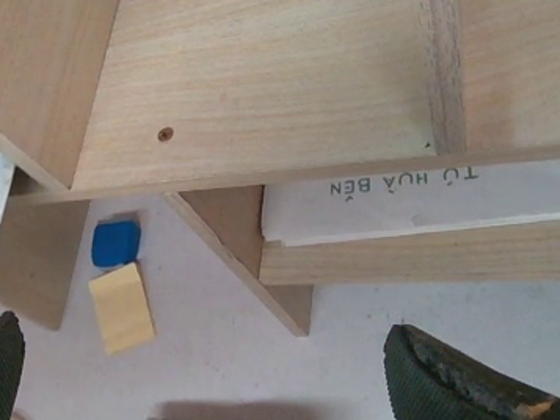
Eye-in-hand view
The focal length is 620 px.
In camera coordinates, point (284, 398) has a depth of 47.8 cm.
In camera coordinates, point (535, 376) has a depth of 43.5 cm.
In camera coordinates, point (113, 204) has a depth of 62.5 cm.
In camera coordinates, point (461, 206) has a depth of 36.1 cm.
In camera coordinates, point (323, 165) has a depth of 26.5 cm.
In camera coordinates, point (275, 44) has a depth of 30.4 cm.
